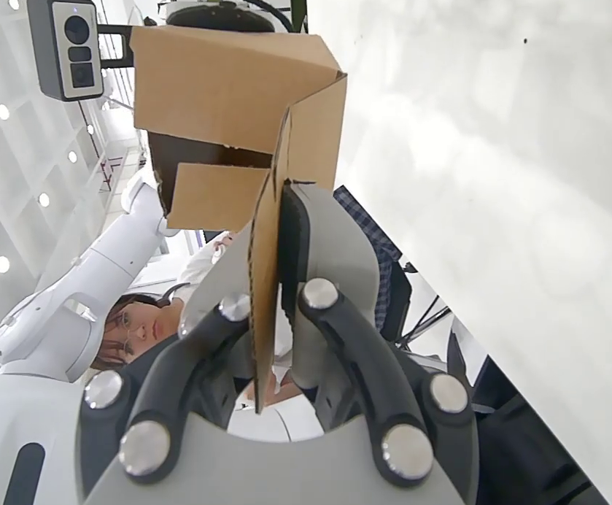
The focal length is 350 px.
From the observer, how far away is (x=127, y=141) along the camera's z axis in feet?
19.618

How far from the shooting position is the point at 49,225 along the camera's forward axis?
4630 mm

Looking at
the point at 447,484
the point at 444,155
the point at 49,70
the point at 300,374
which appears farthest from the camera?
the point at 444,155

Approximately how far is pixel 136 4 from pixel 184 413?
651.2 cm

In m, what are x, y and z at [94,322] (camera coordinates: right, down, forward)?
(-0.325, 0.107, 0.534)

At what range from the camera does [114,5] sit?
4.725 meters

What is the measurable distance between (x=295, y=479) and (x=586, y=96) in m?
0.246

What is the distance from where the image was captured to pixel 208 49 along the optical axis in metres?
0.123

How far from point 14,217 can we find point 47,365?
15.659 feet

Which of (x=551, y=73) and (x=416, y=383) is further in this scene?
(x=551, y=73)

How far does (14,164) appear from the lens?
404.8cm

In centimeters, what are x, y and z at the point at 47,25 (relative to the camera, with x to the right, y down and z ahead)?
(-16.5, -14.2, 19.0)

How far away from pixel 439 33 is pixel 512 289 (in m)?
0.231

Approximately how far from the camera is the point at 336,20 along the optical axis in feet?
1.494

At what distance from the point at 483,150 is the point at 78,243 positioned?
6.082 meters

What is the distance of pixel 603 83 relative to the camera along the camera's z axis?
177mm

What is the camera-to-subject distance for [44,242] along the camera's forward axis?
449.6 centimetres

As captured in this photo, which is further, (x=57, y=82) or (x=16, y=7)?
(x=16, y=7)

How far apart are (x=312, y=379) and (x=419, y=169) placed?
0.337m

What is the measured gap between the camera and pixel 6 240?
12.562ft

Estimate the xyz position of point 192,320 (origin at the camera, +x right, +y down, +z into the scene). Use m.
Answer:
(-0.028, 0.016, 0.088)

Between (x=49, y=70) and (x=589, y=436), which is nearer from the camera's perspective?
(x=49, y=70)

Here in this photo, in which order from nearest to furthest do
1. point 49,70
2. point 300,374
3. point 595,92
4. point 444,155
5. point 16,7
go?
point 300,374 < point 595,92 < point 49,70 < point 444,155 < point 16,7
